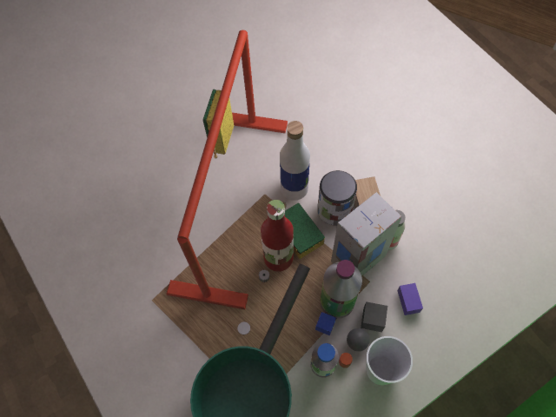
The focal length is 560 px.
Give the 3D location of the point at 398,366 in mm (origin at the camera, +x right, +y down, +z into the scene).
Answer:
(220, 288, 1016)

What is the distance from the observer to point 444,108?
4.273ft

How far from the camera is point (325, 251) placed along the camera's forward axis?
1.15m

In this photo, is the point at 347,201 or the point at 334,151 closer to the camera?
the point at 347,201

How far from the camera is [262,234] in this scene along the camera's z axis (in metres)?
1.01

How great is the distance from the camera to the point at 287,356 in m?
1.05

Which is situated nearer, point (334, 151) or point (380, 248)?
point (380, 248)

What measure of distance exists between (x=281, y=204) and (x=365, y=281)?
0.29 m

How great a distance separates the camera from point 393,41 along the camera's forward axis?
54.96 inches

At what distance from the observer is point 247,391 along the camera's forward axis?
1.02m

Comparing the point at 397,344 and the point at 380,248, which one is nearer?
the point at 397,344

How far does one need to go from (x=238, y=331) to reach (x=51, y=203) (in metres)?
0.50

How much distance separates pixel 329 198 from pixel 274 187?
0.18 metres

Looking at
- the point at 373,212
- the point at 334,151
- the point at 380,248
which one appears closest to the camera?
the point at 373,212

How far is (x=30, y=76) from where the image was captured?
136.9 centimetres

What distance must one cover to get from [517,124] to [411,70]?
277 mm

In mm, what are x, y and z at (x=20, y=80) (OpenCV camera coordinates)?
(-632, -314, 1365)

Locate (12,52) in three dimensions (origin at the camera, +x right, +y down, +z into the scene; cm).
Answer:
(-67.0, -39.4, 140.5)

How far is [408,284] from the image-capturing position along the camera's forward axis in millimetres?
1083

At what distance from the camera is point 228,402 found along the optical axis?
1.01 m

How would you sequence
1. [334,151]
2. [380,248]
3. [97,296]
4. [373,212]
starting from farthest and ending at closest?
[334,151] → [97,296] → [380,248] → [373,212]

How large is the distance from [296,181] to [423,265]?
309 millimetres

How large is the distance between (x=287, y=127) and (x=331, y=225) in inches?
10.39
